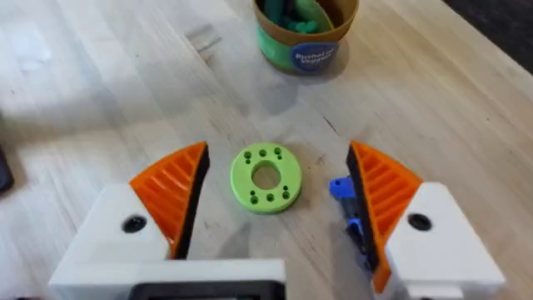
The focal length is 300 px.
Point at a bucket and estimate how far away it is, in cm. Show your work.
Position in the image: (301, 53)
Edge pixels: (257, 37), (342, 37)
Apparent size = 342 − 257 = 85 px
Physical size ≈ 11.0 cm
Depth = focal length × physical size / apparent size = 300 × 11.0 / 85 = 38.8 cm
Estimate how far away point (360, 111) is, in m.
0.42
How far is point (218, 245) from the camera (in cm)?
34.3
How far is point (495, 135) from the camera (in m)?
0.40
